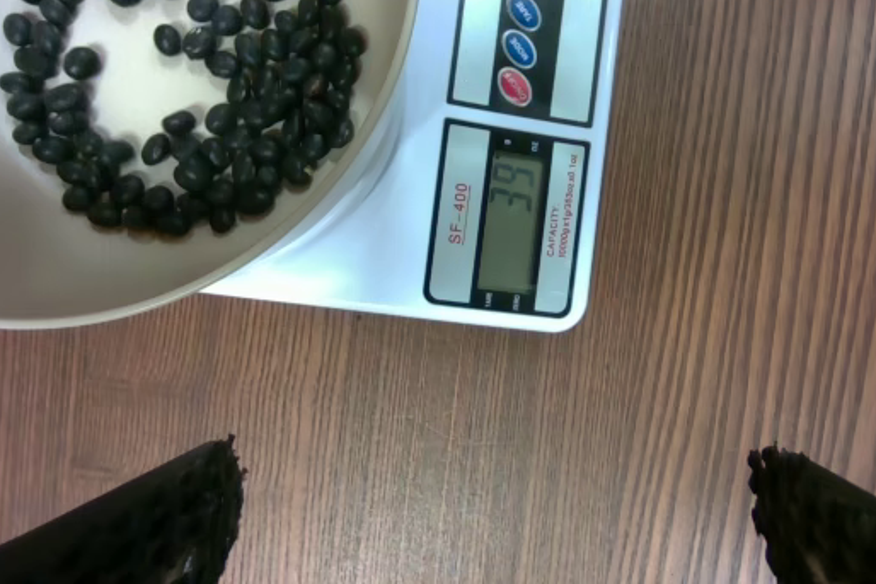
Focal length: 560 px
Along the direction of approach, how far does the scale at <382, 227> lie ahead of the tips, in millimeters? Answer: Approx. 115 millimeters.
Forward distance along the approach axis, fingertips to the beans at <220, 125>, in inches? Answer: The beans at <220, 125> is 4.2 inches ahead.
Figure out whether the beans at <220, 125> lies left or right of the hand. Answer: Hmm, left.
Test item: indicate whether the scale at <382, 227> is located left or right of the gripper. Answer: Going by the photo, left.
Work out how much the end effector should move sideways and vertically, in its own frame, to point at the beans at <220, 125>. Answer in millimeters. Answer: Go 91 millimeters left and 39 millimeters up.
